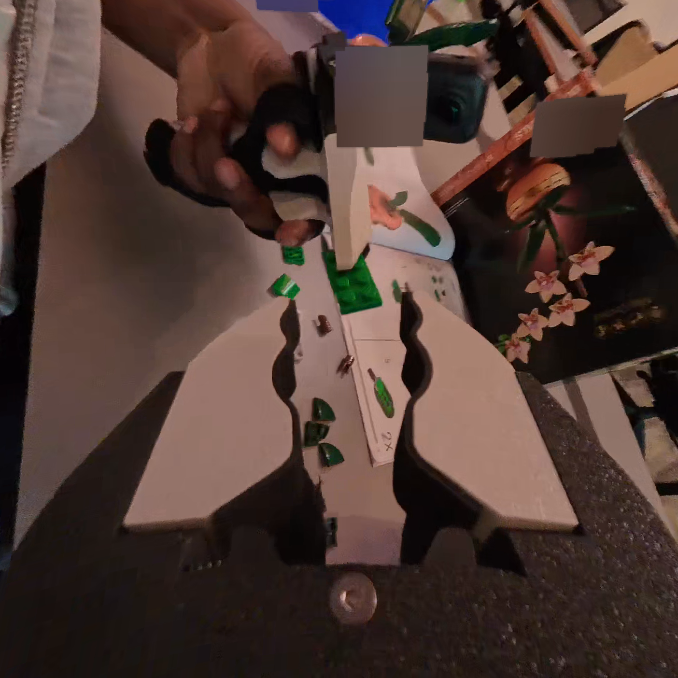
1. I want to know how far the instruction booklet at (414, 218) is from the camera. Use a full sentence.
The distance between the lens and the instruction booklet at (414, 218) is 0.404 meters.
2. Out of the spot at pixel (354, 307) and the black set box at (594, 268), which one is the farther away? Use a full sentence.
Seen from the camera, of the spot at pixel (354, 307) and the black set box at (594, 268) the further one is the black set box at (594, 268).
3. Along the viewing direction, how far away is the spot at pixel (633, 272)? Use a full sentence.
The spot at pixel (633, 272) lies at roughly 0.308 meters from the camera.
